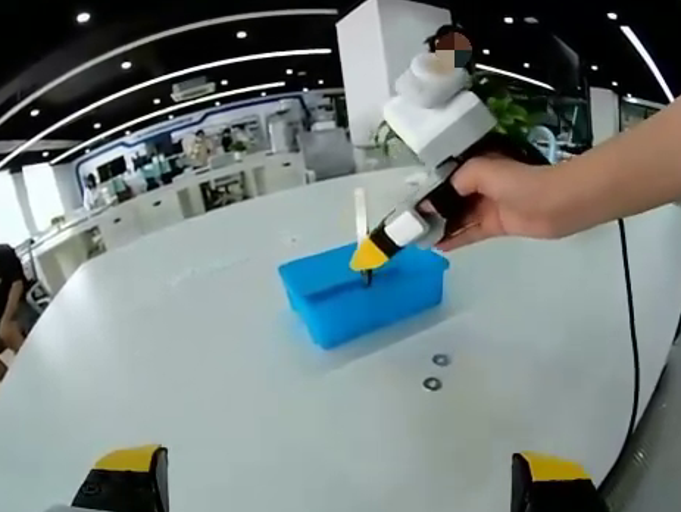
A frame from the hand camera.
how far past pixel [322, 442] is pixel [262, 105], depth-wise
455 centimeters.
Pixel [334, 411] — depth?
23 centimeters.
what depth is pixel [277, 321] at
36 centimeters.
What's the distance to pixel [494, 103] from the camera position?
62 centimeters.
How far away from the viewer does pixel [208, 430] sit?
22 centimeters.
Estimate depth: pixel [446, 219].
24 centimeters.
I'd like to know the distance between pixel [322, 442] and pixel [208, 430].
11 centimeters.
